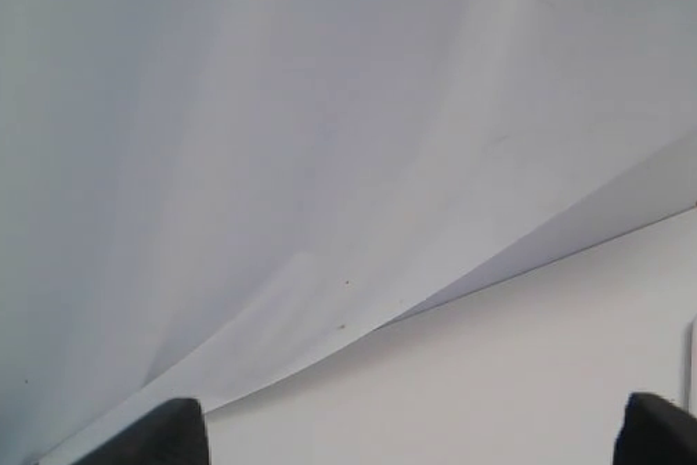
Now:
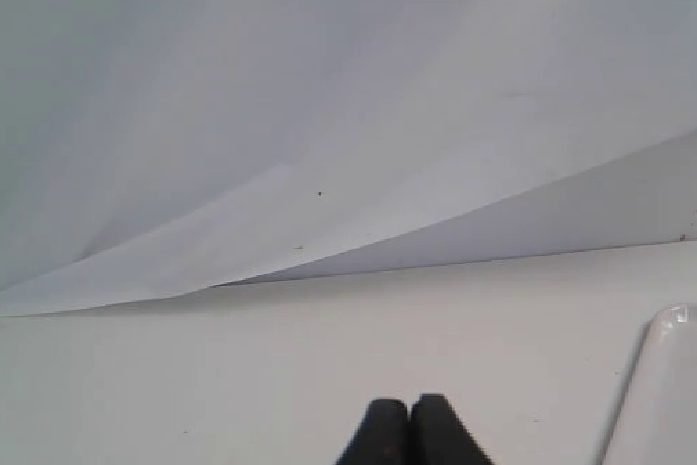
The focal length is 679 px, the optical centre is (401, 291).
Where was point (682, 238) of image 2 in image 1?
out of view
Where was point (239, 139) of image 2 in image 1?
[256, 251]
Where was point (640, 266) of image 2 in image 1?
[665, 250]
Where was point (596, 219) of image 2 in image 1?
[610, 214]
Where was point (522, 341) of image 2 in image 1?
[575, 376]
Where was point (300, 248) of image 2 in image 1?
[343, 327]
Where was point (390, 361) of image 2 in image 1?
[461, 429]
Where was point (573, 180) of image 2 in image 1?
[580, 198]
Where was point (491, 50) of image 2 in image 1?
[469, 113]
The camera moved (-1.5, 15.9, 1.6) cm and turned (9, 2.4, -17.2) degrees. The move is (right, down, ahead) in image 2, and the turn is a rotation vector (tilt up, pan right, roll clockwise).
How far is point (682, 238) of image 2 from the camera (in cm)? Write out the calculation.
Same point in image 1: out of view, so can't triangulate
Depth ~ 67.8 cm
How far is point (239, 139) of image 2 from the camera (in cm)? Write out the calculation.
Same point in image 1: (256, 251)
Lens distortion: small
Without the rotation = (256, 251) rotated by (-9, -2.4, 17.2) degrees = (229, 311)
Parallax in y = 311 - 139 = 172 px
Pixels from centre = 311 - 291 = 20 px
Depth = (focal length * move down - pixels from centre * move ahead) / parallax = (679 * 15.9 - 20 * 1.6) / 172 = (10796.1 - 32) / 172 = 10764.1 / 172 = 62.6 cm
